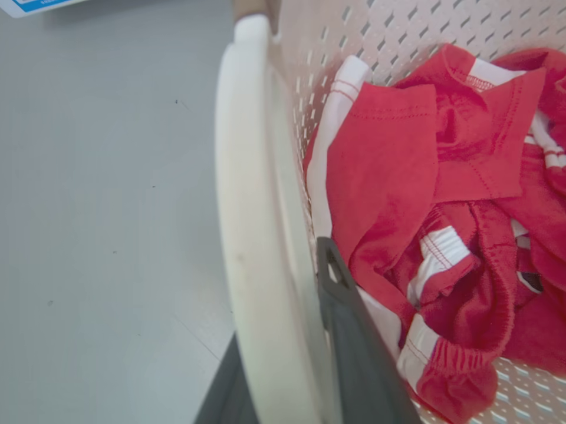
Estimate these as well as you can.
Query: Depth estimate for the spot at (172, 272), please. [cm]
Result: The range from the camera to the spot at (172, 272) is 20.8 centimetres.
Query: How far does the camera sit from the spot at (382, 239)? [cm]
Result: The estimated depth of the spot at (382, 239) from the camera is 14.3 centimetres.
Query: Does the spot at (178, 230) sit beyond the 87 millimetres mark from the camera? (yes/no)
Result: Yes.
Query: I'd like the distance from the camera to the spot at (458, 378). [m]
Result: Seen from the camera, the spot at (458, 378) lies at a depth of 0.123 metres.
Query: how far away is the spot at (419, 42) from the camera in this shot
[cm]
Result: The camera is separated from the spot at (419, 42) by 16.2 centimetres.
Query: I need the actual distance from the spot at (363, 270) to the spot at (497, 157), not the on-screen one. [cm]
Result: The distance separating the spot at (363, 270) and the spot at (497, 157) is roughly 10.2 centimetres.
